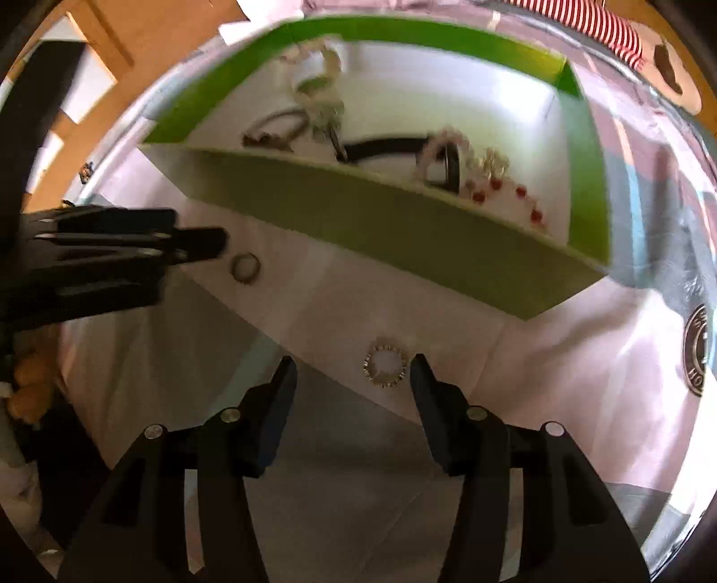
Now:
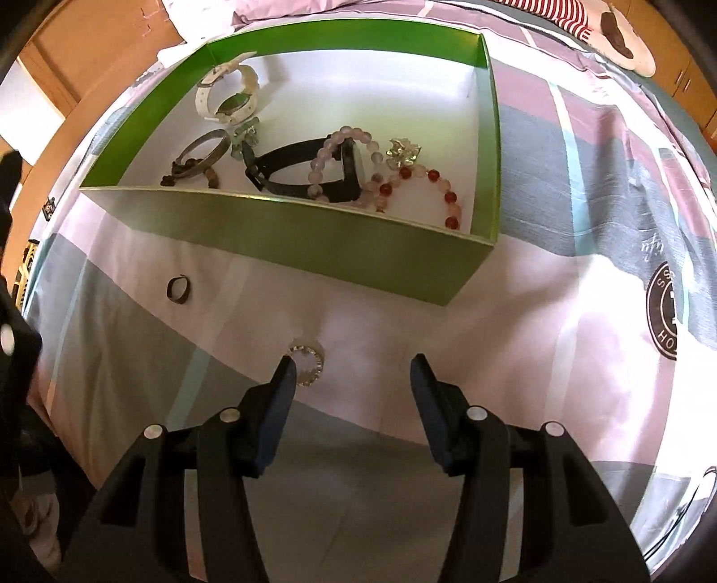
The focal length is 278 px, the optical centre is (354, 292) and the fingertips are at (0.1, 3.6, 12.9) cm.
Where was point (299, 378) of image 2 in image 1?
[378, 378]
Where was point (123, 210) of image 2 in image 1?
[183, 175]
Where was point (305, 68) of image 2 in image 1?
[383, 62]
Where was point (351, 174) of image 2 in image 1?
[455, 176]
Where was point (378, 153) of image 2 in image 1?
[473, 159]
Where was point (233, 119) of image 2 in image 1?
[314, 101]
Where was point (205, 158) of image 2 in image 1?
[282, 135]
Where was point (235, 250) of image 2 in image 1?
[316, 233]
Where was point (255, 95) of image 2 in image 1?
[337, 80]
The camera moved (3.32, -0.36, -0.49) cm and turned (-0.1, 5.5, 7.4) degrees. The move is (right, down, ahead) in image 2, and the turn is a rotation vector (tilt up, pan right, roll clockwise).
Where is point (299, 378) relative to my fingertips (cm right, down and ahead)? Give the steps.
Match in image 1: (378, 378)
Lens distortion: small
Corrected for the turn = (378, 378) rotated by (0.1, -5.5, -7.4) degrees = (362, 375)
Disparity in x = 362 - 299 = 63 px
Pixels from centre = 362 - 354 = 8 px
Depth = (focal length * move right - pixels from centre * move ahead) / disparity = (278 * 3.32 - 8 * (-0.49)) / 63 = (922.96 - (-3.92)) / 63 = 926.88 / 63 = 14.7 cm
Right of the camera: about -3.0 cm
Down from the camera: about 4.8 cm
From the fingertips = (right, down, depth) - fingertips = (-3.0, 4.8, 14.7) - (0.1, 3.6, 12.9) = (-3.1, 1.2, 1.8) cm
Between the fingers? maybe
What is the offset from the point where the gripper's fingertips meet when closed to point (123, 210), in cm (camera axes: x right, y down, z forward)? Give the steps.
Match in image 1: (183, 175)
Lens distortion: too large to triangulate
Estimated depth: about 13.9 cm
Right of the camera: about -16.3 cm
Down from the camera: about -5.8 cm
From the fingertips = (right, down, depth) - fingertips = (-16.3, -5.8, 13.9) - (0.1, 3.6, 12.9) = (-16.4, -9.4, 1.0) cm
Between the fingers? no
